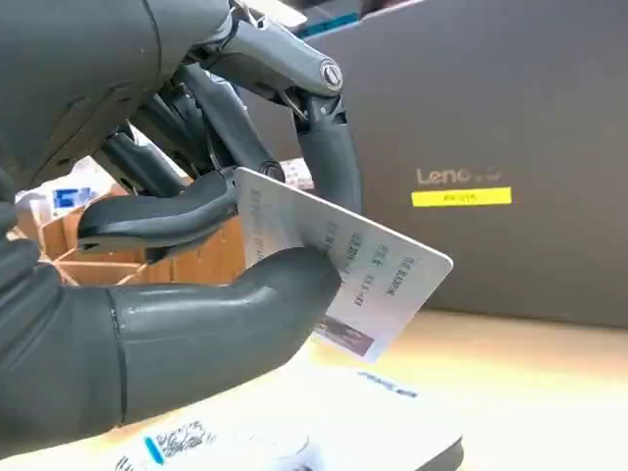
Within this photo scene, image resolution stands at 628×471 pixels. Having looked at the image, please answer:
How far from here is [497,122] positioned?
0.26 metres

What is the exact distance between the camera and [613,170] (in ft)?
0.77

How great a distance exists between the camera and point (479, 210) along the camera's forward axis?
0.29 meters

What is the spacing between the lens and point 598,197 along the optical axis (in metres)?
0.25

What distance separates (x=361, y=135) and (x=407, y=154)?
0.04m

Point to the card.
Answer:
[342, 270]

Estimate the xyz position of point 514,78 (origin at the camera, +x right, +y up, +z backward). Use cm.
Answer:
(11.5, 9.0, -24.0)

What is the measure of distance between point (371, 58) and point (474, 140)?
8.6cm

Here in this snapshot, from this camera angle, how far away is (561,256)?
10.77 inches

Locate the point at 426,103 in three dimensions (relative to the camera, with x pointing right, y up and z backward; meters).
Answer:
(0.073, 0.086, -0.274)

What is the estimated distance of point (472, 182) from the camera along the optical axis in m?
0.28

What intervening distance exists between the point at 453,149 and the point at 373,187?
0.07 meters

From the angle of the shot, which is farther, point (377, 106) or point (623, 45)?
point (377, 106)

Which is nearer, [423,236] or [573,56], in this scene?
[573,56]

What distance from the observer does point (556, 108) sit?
0.24 metres

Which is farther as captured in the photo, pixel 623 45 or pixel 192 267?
pixel 192 267

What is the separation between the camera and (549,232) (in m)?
0.27
